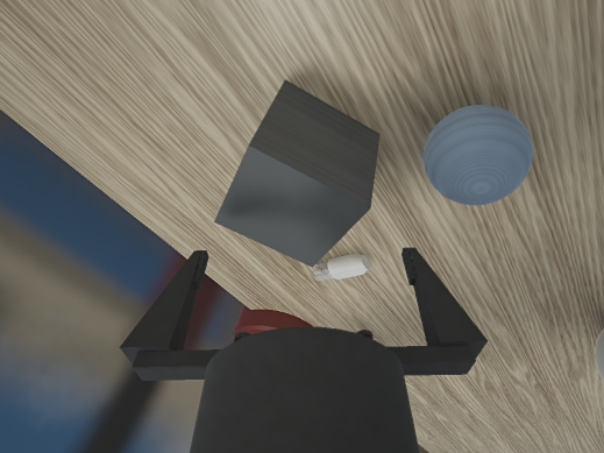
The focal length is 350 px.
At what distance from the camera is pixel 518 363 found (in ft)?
1.053

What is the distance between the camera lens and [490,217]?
7.85 inches

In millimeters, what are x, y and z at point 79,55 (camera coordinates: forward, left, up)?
(180, 114, 89)

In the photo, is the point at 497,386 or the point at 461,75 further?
the point at 497,386

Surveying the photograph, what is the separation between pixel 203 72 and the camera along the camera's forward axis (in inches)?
6.76

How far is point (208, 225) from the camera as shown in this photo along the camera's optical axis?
0.874 feet

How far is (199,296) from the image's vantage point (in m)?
0.435

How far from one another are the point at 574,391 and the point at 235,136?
39.2cm

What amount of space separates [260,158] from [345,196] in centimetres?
3.6

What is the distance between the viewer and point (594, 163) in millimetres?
161

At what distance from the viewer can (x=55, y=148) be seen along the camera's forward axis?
0.240m

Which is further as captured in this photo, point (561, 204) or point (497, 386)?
point (497, 386)

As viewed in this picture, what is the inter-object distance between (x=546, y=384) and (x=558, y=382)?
0.012m

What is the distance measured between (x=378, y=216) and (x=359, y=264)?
42mm

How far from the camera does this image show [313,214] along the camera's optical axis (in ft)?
0.495

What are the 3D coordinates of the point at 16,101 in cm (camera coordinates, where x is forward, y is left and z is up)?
(21.5, 17.3, 7.6)

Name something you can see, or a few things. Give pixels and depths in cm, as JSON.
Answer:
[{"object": "ball", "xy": [477, 155], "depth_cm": 12.9}, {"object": "plug", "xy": [342, 267], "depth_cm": 24.9}, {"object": "block", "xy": [302, 177], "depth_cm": 13.6}]
